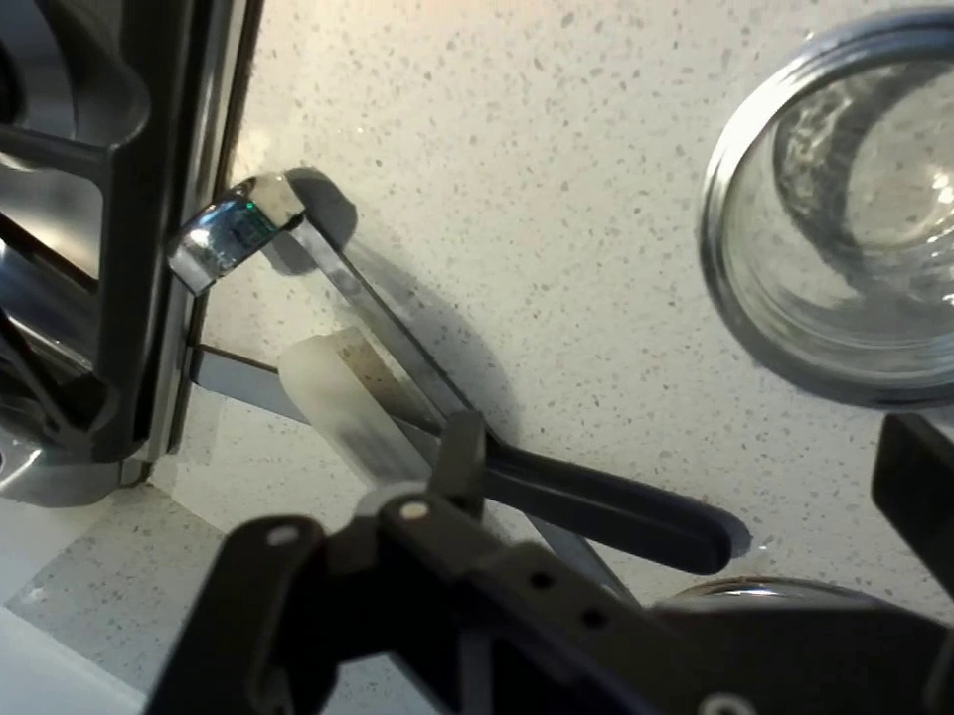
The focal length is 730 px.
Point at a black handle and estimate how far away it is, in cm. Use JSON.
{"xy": [641, 519], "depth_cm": 30.9}
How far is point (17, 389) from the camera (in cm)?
39.3
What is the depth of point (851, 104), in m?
0.211
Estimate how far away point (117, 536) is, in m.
0.444
